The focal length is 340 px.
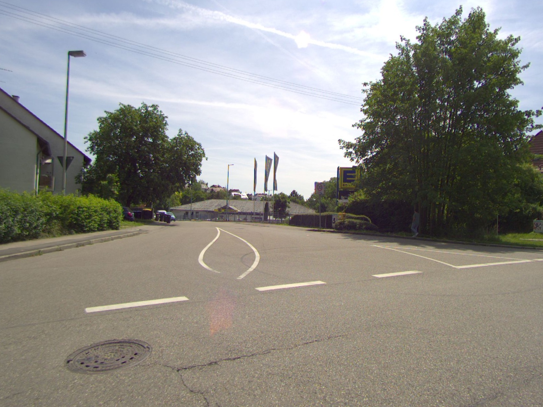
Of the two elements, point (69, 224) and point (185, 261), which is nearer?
point (185, 261)

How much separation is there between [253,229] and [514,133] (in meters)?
17.2

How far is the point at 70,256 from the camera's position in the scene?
9.71 meters

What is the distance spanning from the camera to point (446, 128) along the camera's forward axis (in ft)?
73.4

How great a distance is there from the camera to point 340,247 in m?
12.8

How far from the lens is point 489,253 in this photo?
1268cm

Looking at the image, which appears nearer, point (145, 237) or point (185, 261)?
point (185, 261)

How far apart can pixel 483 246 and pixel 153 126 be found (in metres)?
29.5

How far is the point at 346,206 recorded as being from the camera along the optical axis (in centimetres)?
3398

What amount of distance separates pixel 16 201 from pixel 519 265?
16.6 metres

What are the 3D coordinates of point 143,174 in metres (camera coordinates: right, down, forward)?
(-12.38, -2.72, 32.64)

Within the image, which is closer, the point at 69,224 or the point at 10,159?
the point at 69,224

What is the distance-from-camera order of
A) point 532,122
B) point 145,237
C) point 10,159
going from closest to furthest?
point 145,237
point 532,122
point 10,159

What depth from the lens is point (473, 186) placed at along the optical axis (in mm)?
20622

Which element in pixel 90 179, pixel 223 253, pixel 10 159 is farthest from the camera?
pixel 90 179

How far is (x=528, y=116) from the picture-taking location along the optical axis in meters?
21.7

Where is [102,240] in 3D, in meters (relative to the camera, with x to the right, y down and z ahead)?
(-6.98, 1.49, 13.95)

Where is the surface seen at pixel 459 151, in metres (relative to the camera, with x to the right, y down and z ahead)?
(10.82, -2.86, 19.99)

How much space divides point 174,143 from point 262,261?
26984 millimetres

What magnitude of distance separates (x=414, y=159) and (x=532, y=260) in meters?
16.1

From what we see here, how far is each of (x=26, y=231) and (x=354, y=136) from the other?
19337 millimetres

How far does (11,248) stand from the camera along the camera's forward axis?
1015 cm

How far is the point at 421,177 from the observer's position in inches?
872
